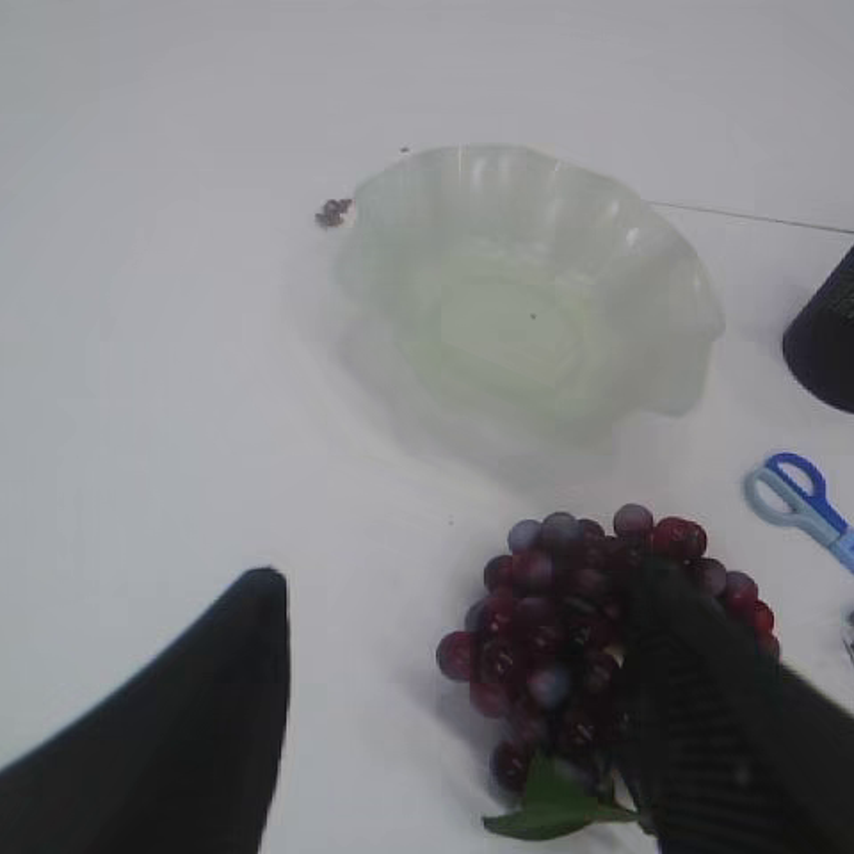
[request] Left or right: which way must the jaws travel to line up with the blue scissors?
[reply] right
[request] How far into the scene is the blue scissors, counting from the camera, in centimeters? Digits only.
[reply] 46.9
